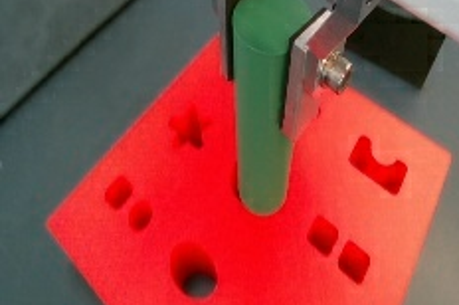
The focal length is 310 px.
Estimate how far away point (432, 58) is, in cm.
32.2
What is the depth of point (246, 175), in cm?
17.3
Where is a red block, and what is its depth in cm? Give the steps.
Position in the image: (321, 284)
Edges: (85, 180), (405, 296)
Size in pixels = sqrt((405 - 85)^2 + (296 - 180)^2) = 340 px
Actual size: about 24.2 cm
Depth = focal length * actual size / size in pixels = 310 * 24.2 / 340 = 22.1 cm
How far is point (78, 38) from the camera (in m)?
0.383
